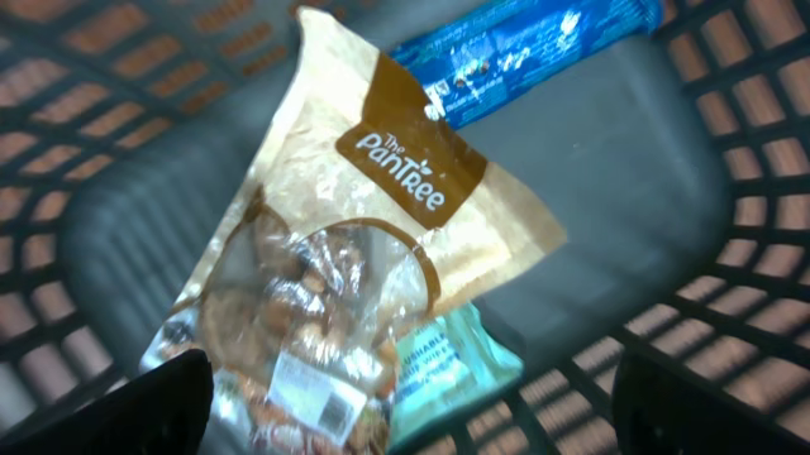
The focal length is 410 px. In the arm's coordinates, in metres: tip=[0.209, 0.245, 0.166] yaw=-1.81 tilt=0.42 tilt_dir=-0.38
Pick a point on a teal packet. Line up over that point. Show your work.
Teal packet: pixel (457, 365)
Spot straight below the gripper: (391, 289)
Error right in the image: about 0.037 m
Error up in the image: about -0.048 m
Image right, in the arm's axes = (cos(yaw), sin(yaw)) = (cos(-1.81), sin(-1.81)) = (-0.237, -0.972)
Image up, in the arm's axes = (-sin(yaw), cos(yaw)) = (0.972, -0.237)
Move = error right * image right + error up * image up = 0.037 * (-0.237, -0.972) + (-0.048) * (0.972, -0.237) = (-0.055, -0.025) m
Goal = tip + move = (0.209, 0.245) + (-0.055, -0.025) = (0.154, 0.220) m
Distance to move = sqrt((-0.055)^2 + (-0.025)^2) = 0.060 m
Lined up before moving (within 0.02 m)? 0.060 >= 0.02, so no
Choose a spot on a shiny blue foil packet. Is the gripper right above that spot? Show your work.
Shiny blue foil packet: pixel (476, 62)
Spot straight below the gripper: (391, 289)
Error right in the image: about 0.042 m
Error up in the image: about 0.114 m
Image right, in the arm's axes = (cos(yaw), sin(yaw)) = (cos(-1.81), sin(-1.81)) = (-0.237, -0.972)
Image up, in the arm's axes = (-sin(yaw), cos(yaw)) = (0.972, -0.237)
Move = error right * image right + error up * image up = 0.042 * (-0.237, -0.972) + 0.114 * (0.972, -0.237) = (0.101, -0.068) m
Goal = tip + move = (0.209, 0.245) + (0.101, -0.068) = (0.310, 0.177) m
Distance to move = sqrt(0.101^2 + (-0.068)^2) = 0.122 m
Lined up (within 0.02 m)? 0.122 >= 0.02, so no
